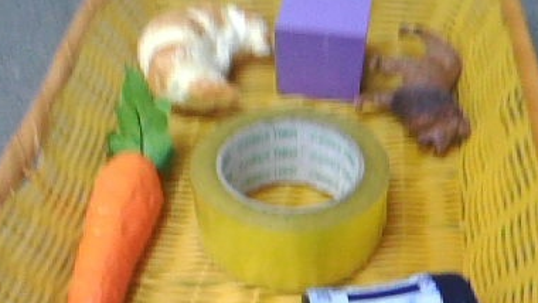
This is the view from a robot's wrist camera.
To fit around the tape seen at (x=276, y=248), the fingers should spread 10 cm.
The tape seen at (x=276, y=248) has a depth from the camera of 36 cm.
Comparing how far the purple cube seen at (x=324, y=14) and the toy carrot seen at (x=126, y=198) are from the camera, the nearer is the toy carrot.
